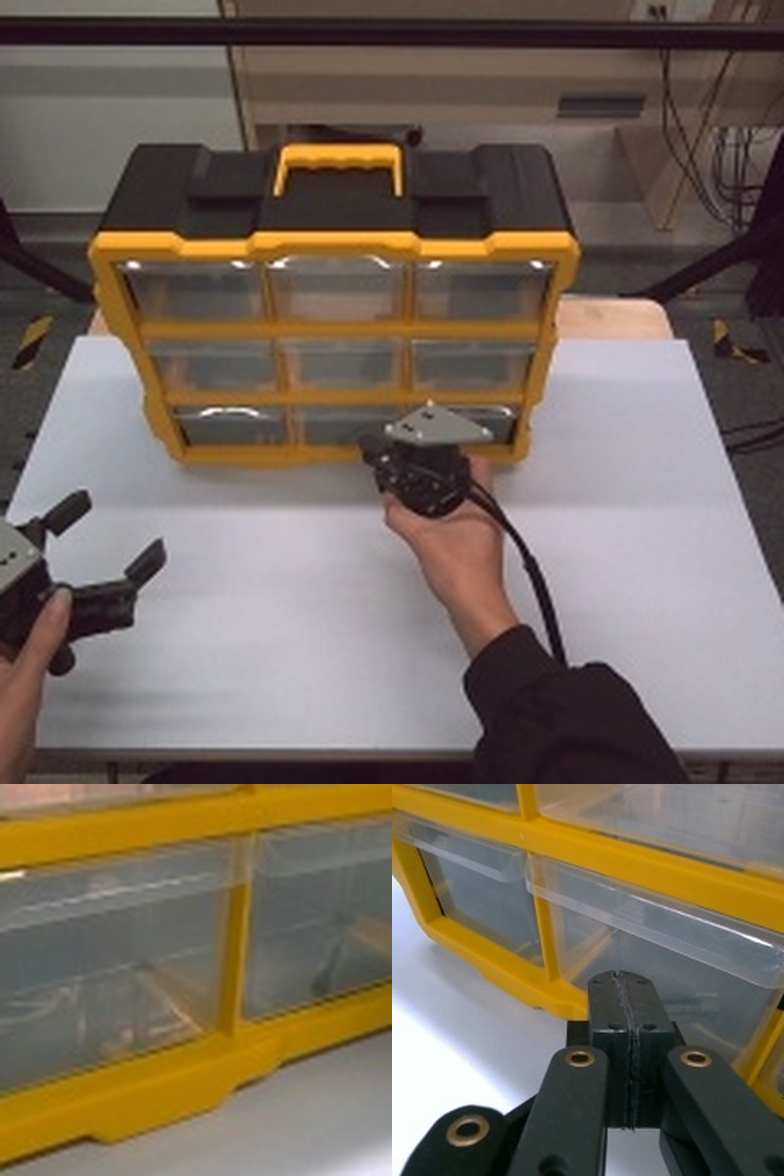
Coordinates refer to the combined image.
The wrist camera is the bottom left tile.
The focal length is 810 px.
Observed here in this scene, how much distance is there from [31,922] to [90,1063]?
7.3 cm

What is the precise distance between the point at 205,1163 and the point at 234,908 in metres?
0.092

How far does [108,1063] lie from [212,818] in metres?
0.096

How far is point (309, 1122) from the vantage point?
313 mm

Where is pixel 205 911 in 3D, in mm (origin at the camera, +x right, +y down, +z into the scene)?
(3, -24, 287)

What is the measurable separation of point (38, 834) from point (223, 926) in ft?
0.294

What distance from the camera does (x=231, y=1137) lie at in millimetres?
302

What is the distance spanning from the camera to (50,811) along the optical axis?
23.4 centimetres

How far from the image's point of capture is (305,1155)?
0.968ft

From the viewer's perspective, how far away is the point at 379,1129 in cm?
31.2

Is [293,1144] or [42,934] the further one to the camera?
[293,1144]

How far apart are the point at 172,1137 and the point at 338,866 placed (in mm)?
124

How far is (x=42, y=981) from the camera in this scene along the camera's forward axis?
26.3cm

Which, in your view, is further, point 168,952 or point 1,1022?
point 168,952

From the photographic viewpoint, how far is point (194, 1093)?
303mm

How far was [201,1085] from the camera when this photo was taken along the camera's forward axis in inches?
11.96

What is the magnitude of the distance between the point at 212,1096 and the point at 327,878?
0.318 feet

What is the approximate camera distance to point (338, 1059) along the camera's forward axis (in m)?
0.354

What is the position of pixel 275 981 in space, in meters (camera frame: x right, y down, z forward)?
(0.031, 0.001, 0.327)

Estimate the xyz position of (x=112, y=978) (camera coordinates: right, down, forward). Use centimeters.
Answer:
(-2.9, -0.1, 27.9)
